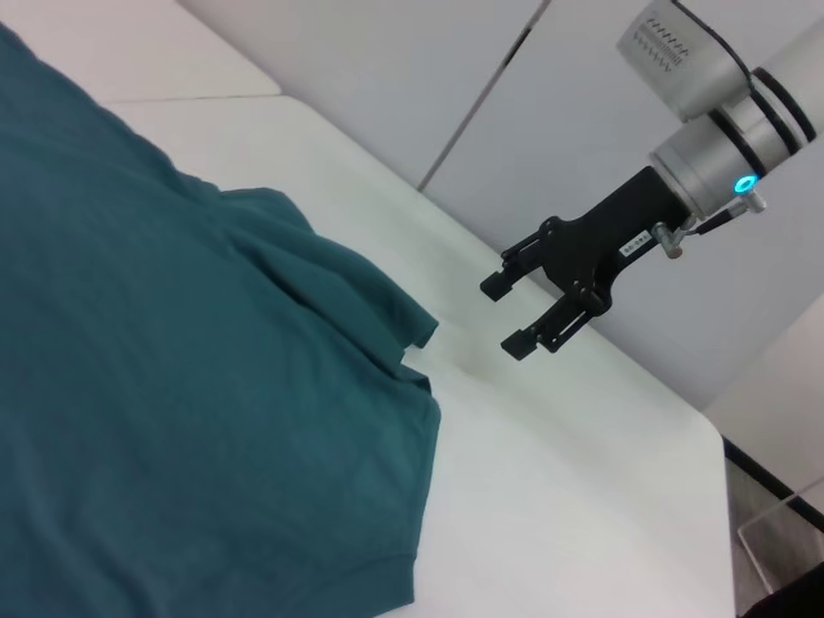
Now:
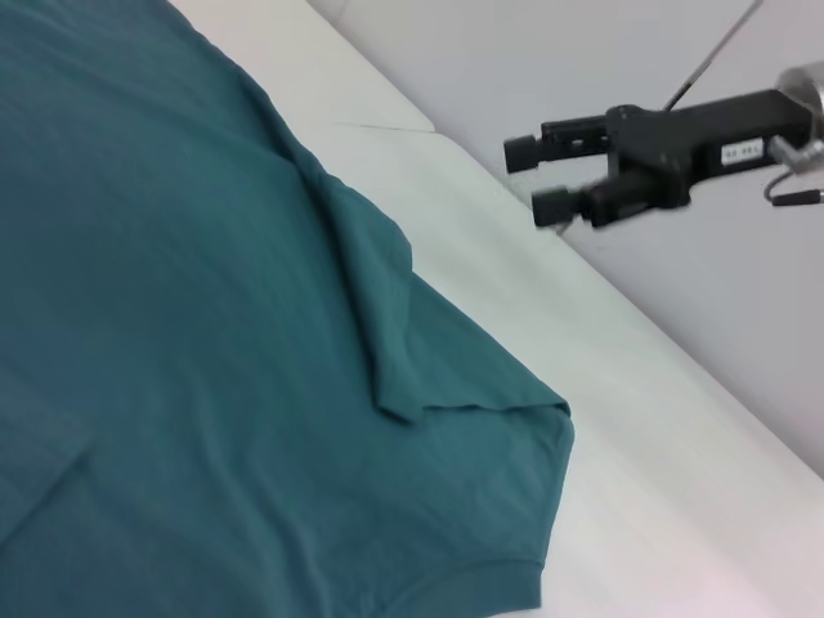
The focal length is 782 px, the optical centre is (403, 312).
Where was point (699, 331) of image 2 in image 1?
hidden
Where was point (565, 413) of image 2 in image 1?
[427, 391]
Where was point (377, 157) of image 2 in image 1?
[219, 135]
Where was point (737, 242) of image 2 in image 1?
[588, 187]
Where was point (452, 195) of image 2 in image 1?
[305, 165]
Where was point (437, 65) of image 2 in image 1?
[277, 23]
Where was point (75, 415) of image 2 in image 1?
out of view
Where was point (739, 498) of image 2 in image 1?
[606, 441]
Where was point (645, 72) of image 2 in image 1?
[487, 22]
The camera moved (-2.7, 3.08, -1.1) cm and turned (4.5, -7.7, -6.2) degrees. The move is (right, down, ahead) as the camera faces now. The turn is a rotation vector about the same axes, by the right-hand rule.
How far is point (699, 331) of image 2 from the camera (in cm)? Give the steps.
Same point in image 1: hidden, so can't triangulate
Depth by eye ≈ 80.8 cm
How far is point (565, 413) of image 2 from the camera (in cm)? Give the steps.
Same point in image 1: (427, 391)
Lens distortion: small
With the camera's turn undone = (427, 391) rotated by (-4.5, 7.7, 6.2) degrees = (522, 463)
Parallax in y = 463 - 413 = 50 px
Pixels from centre = 463 - 312 = 151 px
Depth = (focal length × move down - pixels from centre × move ahead) / parallax = (782 × 3.08 - 151 × (-1.1)) / 50 = (2408.56 - (-166.1)) / 50 = 2574.66 / 50 = 51.5 cm
